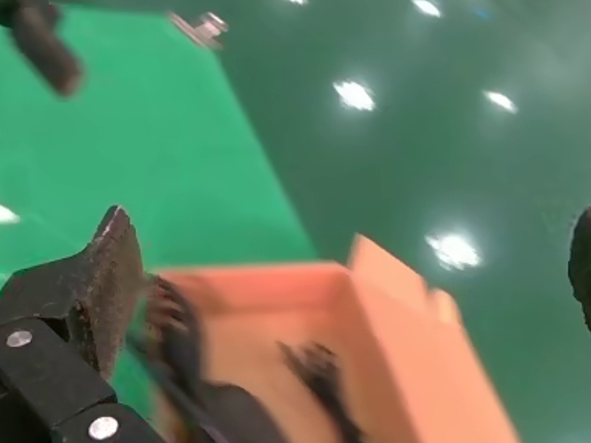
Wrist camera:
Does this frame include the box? Yes
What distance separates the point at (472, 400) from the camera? 25.9 inches
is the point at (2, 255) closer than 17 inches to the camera No
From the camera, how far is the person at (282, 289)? Not in this picture
